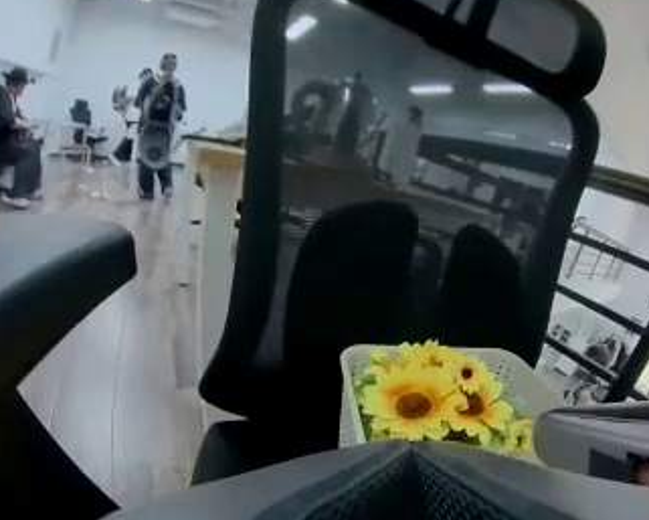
Q: how about the point at column 563, row 255, is it farther than 27 in from the camera
A: no
Q: Where along the depth axis is the point at column 160, row 225, counting from the camera? (Unit: inches) Tell me briefly.
A: Looks like 100.7 in.
Q: Estimate the real-world distance between the point at column 221, row 235 and the point at column 563, row 255. (Unit: inches) Tell me briefly.
A: That's roughly 20.9 in.
Q: Which object, the point at column 160, row 395 or the point at column 393, row 104, has more distance to the camera? Tell me briefly.
A: It's the point at column 160, row 395.
